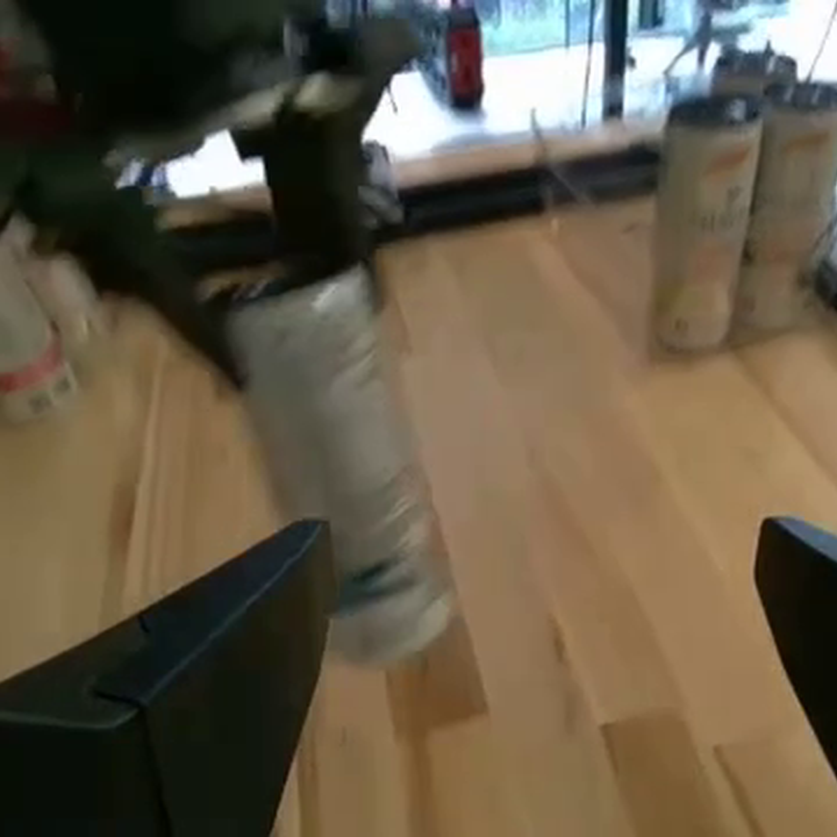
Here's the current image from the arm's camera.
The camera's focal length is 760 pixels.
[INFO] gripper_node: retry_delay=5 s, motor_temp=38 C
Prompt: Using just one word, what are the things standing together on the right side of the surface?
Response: Cans

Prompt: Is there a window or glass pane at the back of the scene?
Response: Yes, there is glass at the back with a bright area beyond it.

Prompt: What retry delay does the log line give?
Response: 5 s

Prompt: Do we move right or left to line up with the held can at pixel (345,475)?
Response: left

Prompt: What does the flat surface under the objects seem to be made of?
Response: Light-coloured wood

